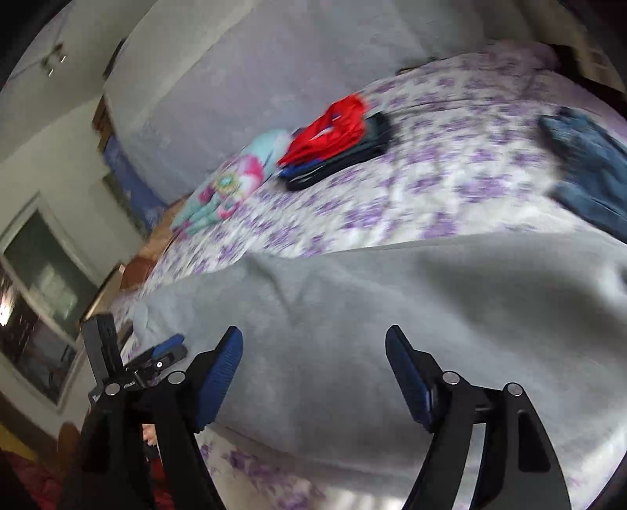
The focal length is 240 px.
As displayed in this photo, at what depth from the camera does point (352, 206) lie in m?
0.346

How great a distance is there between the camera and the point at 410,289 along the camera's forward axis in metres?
0.169

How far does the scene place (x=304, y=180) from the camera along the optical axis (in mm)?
523

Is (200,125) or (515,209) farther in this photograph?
(200,125)

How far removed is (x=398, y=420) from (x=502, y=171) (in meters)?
0.309

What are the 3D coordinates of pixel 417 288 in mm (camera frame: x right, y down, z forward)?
(75, 15, 167)

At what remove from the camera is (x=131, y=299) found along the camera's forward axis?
749mm

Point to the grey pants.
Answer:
[392,298]

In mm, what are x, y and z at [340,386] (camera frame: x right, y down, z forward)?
(17, 80, 149)

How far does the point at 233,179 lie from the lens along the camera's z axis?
2.078ft

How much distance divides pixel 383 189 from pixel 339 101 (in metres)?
0.295

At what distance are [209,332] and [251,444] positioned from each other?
15.2 cm

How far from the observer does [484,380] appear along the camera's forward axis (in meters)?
0.108

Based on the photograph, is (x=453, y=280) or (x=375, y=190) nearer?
(x=453, y=280)

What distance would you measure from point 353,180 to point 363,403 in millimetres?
372

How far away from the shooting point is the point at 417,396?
2.73 inches

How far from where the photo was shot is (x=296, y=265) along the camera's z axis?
0.245 metres

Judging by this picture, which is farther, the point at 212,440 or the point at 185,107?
the point at 185,107
